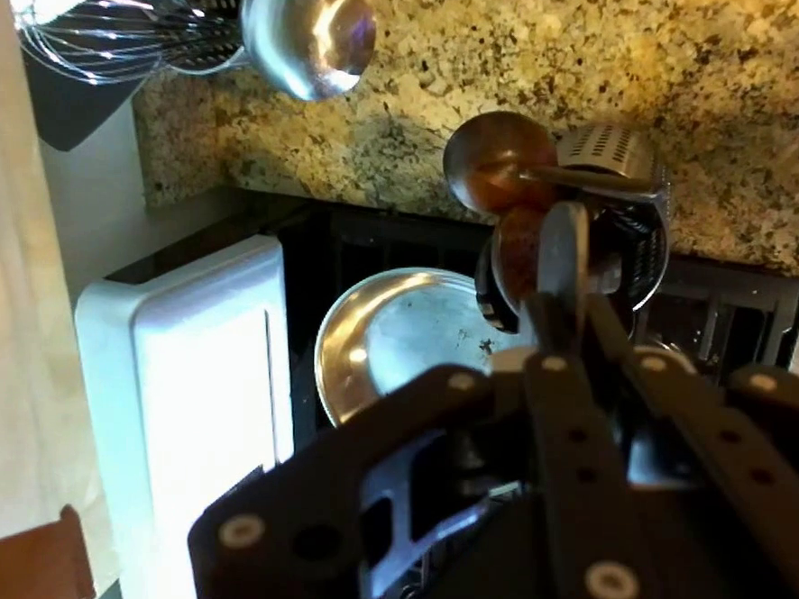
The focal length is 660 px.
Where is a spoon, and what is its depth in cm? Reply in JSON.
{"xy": [307, 13], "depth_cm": 40.9}
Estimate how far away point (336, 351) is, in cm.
70.3
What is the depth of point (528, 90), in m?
0.613
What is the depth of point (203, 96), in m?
0.688
